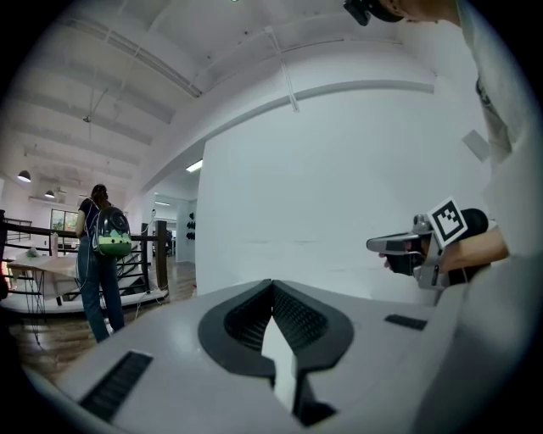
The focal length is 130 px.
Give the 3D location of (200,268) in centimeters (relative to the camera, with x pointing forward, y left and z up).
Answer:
(104.9, 64.7, -47.5)

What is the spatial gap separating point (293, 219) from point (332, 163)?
0.402 meters

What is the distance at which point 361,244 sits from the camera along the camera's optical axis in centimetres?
57.2

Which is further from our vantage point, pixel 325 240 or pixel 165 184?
pixel 165 184

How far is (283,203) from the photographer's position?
2.556 feet

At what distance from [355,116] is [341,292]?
108.4 centimetres

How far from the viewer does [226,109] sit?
1130mm

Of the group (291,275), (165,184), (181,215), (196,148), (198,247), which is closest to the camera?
(291,275)

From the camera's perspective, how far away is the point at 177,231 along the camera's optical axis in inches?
167.31

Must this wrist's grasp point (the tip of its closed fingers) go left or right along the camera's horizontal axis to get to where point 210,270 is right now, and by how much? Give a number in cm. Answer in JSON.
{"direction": "left", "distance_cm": 52.0}

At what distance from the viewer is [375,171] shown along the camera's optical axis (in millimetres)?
568

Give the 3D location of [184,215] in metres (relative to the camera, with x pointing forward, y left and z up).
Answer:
(4.484, 3.390, 0.047)

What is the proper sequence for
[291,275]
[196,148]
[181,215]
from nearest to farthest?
[291,275], [196,148], [181,215]

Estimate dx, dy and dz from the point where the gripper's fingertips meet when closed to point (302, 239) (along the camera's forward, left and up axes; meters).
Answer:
(0.597, -0.170, -0.075)

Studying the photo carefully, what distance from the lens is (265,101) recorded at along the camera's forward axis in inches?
34.55

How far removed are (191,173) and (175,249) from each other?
10.627 feet

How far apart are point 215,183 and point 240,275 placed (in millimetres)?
799

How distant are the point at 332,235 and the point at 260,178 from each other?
586 mm

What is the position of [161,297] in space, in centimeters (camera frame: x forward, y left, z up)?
(146.3, 173.5, -127.8)

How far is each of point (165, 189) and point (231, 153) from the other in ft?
13.655

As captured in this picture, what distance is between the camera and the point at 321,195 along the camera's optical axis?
2.250ft

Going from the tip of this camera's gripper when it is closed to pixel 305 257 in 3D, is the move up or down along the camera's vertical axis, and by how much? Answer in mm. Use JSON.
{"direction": "down", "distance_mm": 174}

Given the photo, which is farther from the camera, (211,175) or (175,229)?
(175,229)

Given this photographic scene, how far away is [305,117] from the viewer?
778 millimetres

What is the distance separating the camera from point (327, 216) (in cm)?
66.4

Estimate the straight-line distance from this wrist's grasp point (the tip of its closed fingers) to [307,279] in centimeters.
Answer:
66.1

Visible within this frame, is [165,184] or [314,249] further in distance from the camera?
[165,184]
